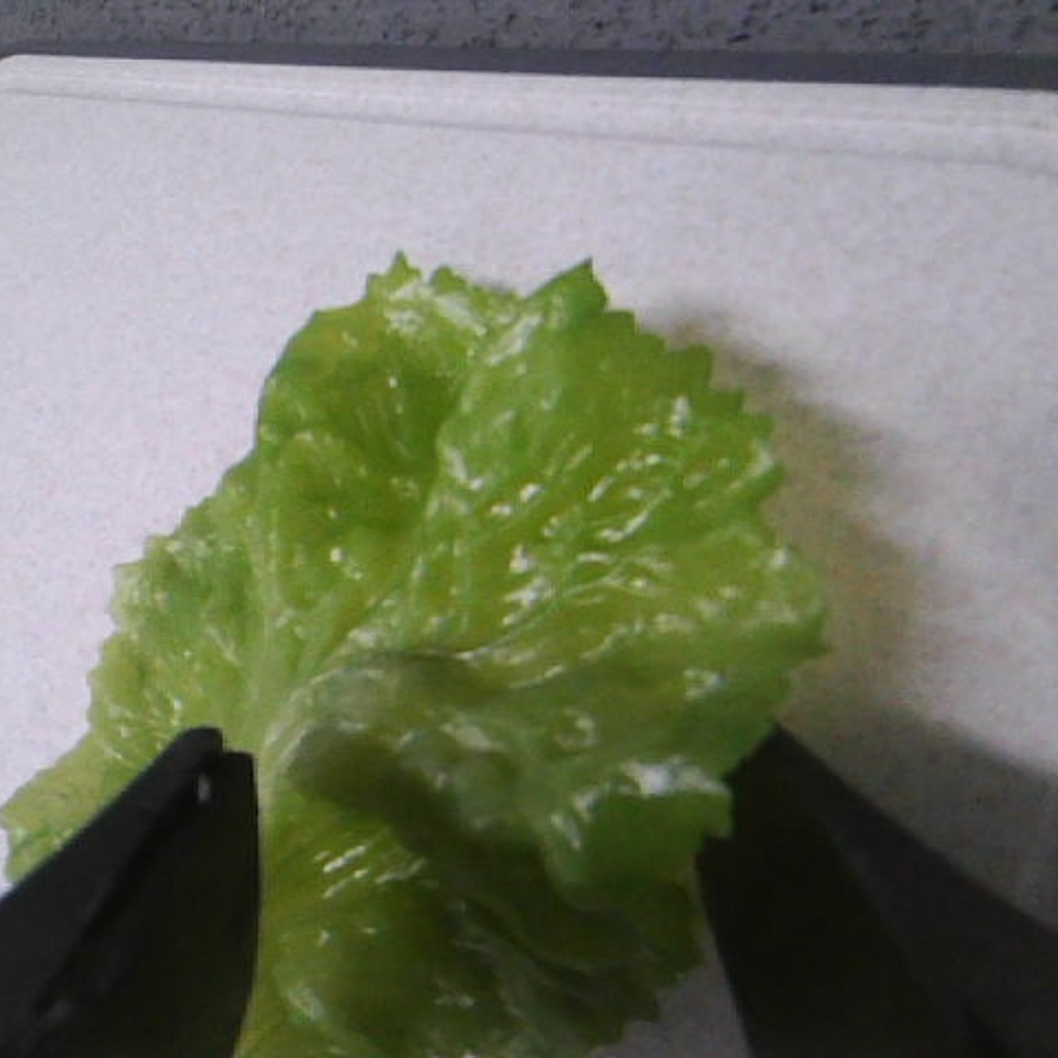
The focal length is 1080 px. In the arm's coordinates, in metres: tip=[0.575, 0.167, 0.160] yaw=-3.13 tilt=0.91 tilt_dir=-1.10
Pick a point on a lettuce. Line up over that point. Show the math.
Lettuce: pixel (492, 607)
Spot straight below the gripper: (477, 801)
Gap right in the image ~ 0.002 m
Gap up in the image ~ 0.022 m
Image right, in the arm's axes = (cos(yaw), sin(yaw)) = (cos(-3.13), sin(-3.13)) = (-1.000, -0.012)
Image up, in the arm's axes = (-sin(yaw), cos(yaw)) = (0.012, -1.000)
Move = gap right * image right + gap up * image up = 0.002 * (-1.000, -0.012) + 0.022 * (0.012, -1.000) = (-0.002, -0.022) m
New position = tip + move = (0.575, 0.167) + (-0.002, -0.022) = (0.573, 0.145) m
Length of the move = sqrt((-0.002)**2 + (-0.022)**2) = 0.022 m
Lined up to begin with (within 0.02 m)? 0.022 >= 0.02, so no
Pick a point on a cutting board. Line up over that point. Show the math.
Cutting board: pixel (920, 270)
Spot straight below the gripper: (477, 801)
Gap right in the image ~ 0.053 m
Gap up in the image ~ 0.064 m
Image right, in the arm's axes = (cos(yaw), sin(yaw)) = (cos(-3.13), sin(-3.13)) = (-1.000, -0.012)
Image up, in the arm's axes = (-sin(yaw), cos(yaw)) = (0.012, -1.000)
Move = gap right * image right + gap up * image up = 0.053 * (-1.000, -0.012) + 0.064 * (0.012, -1.000) = (-0.052, -0.065) m
New position = tip + move = (0.575, 0.167) + (-0.052, -0.065) = (0.523, 0.102) m
Length of the move = sqrt((-0.052)**2 + (-0.065)**2) = 0.083 m
Lined up to begin with (within 0.02 m)? 0.083 >= 0.02, so no
